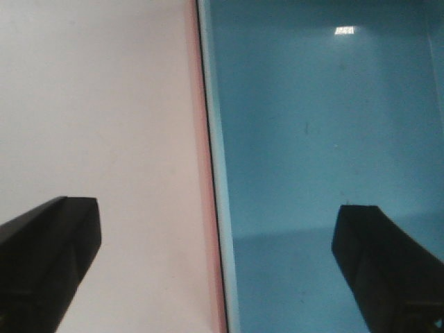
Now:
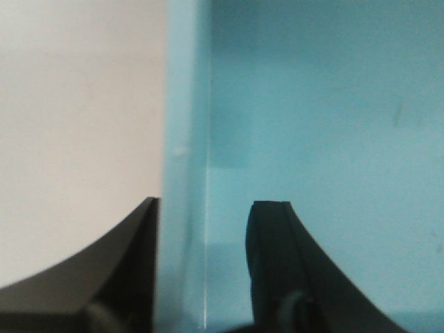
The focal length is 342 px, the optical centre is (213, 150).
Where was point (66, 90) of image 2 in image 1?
[127, 149]
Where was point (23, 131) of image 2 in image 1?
[89, 188]
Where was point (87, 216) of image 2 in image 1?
[146, 264]
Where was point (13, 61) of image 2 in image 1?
[80, 125]
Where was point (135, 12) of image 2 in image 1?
[184, 79]
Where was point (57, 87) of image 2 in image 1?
[119, 147]
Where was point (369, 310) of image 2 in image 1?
on the gripper
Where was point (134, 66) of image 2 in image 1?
[185, 126]
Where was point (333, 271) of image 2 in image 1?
on the gripper
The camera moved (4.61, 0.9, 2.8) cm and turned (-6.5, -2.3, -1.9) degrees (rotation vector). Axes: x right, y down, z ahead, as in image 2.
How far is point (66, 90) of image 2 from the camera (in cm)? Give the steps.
In image 1: (127, 149)
Lens distortion: small
Without the rotation = (127, 149) rotated by (6.5, 2.3, 1.9) degrees = (142, 108)
Shift in x = 142 - 66 = 76 px
Pixels from centre = 142 - 213 = -71 px
Depth = (focal length * move right - pixels from centre * move ahead) / shift = (342 * 4.61 - (-71) * 2.8) / 76 = (1576.62 - (-198.8)) / 76 = 1775.42 / 76 = 23.4 cm
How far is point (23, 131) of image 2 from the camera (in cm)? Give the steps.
In image 1: (89, 188)
Lens distortion: small
Without the rotation = (89, 188) rotated by (6.5, 2.3, 1.9) degrees = (104, 145)
Shift in x = 104 - 23 = 81 px
Pixels from centre = 104 - 213 = -109 px
Depth = (focal length * move right - pixels from centre * move ahead) / shift = (342 * 4.61 - (-109) * 2.8) / 81 = (1576.62 - (-305.2)) / 81 = 1881.82 / 81 = 23.2 cm
